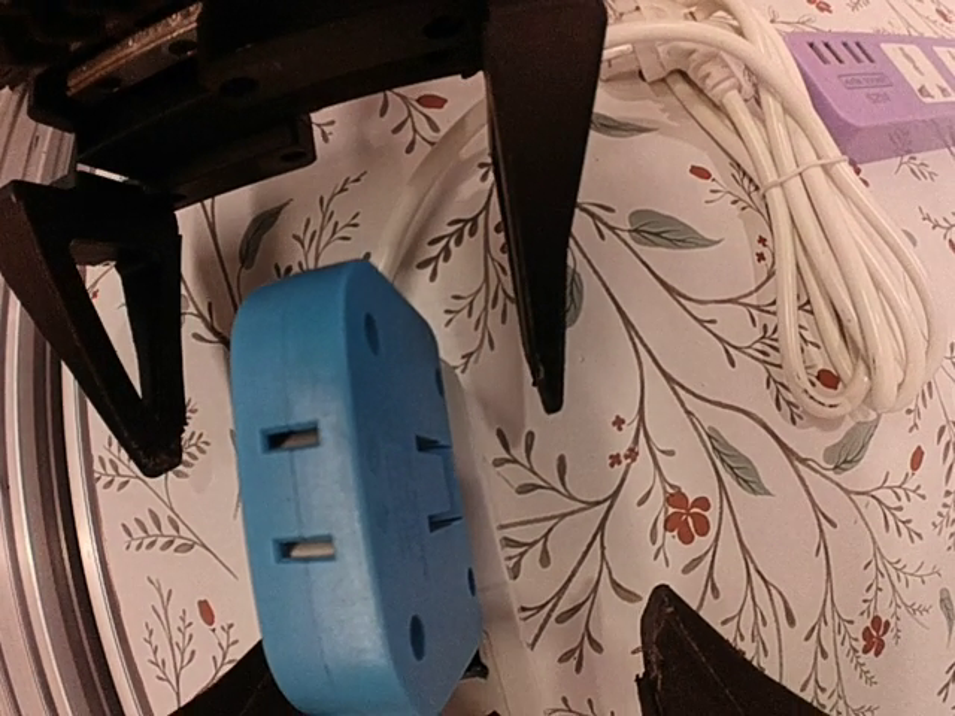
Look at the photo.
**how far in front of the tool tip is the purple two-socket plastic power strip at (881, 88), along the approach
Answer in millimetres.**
103 millimetres

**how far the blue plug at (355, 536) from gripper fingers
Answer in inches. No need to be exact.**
2 inches

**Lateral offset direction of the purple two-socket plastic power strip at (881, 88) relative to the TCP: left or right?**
right

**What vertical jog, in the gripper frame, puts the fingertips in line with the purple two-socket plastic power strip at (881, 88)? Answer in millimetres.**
124 millimetres up

